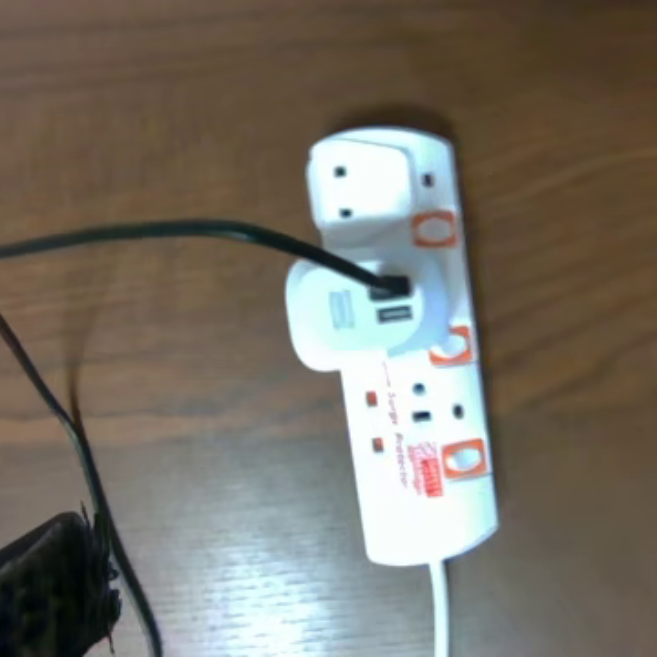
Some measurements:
Distance from the claw tips to the white adapter @ (x=395, y=340) is estimated at 15.5cm.
